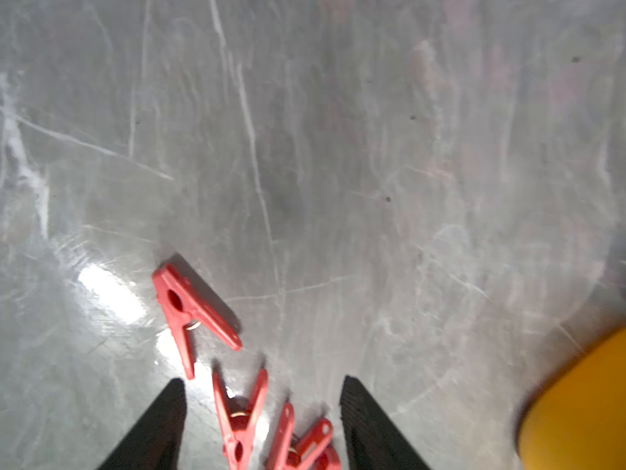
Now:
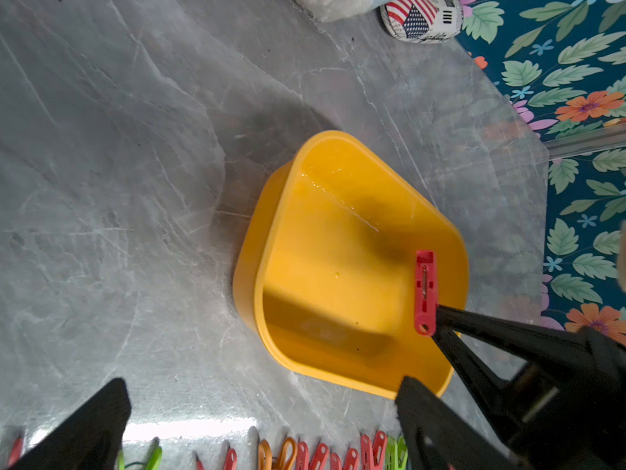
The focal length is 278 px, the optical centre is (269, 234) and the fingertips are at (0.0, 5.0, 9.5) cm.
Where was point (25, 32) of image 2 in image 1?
[533, 81]
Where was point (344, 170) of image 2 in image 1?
out of view
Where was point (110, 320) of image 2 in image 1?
[426, 367]
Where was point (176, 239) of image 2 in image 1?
[513, 331]
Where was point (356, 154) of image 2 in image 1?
out of view
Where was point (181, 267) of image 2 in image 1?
[500, 358]
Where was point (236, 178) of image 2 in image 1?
[596, 305]
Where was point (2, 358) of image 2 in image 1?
[353, 347]
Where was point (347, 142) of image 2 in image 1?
out of view
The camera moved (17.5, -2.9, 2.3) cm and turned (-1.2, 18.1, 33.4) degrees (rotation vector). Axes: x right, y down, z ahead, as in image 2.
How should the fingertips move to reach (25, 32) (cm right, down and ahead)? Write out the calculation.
Same point in image 1: (533, 81)
Lens distortion: small
Corrected for the turn = (533, 81) rotated by (1.2, -18.1, -33.4) degrees = (306, 17)
Parallax in x = 306 − 25 = 281 px
Pixels from centre = 306 − 269 = 37 px
Depth = (focal length × move right − pixels from centre × move ahead) ÷ parallax = (278 × 17.5 − 37 × 2.3) ÷ 281 = (4865 − 85.1) ÷ 281 = 4779.9 ÷ 281 = 17.0 cm
Right of the camera ≈ -14.9 cm
Down from the camera ≈ -11.6 cm
Offset = (right, down, depth) − fingertips = (-14.9, -11.6, 17.0) − (0.0, 5.0, 9.5) = (-14.9, -16.6, 7.5) cm
Would closing now pinch that exact spot? no
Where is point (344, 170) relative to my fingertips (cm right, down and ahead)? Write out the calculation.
Same point in image 1: out of view, so can't triangulate
Estimated depth ≈ 24.1 cm
Right of the camera ≈ 6.5 cm
Down from the camera ≈ -5.2 cm
Offset = (right, down, depth) − fingertips = (6.5, -5.2, 24.1) − (0.0, 5.0, 9.5) = (6.5, -10.2, 14.6) cm
Would closing now pinch that exact spot? no
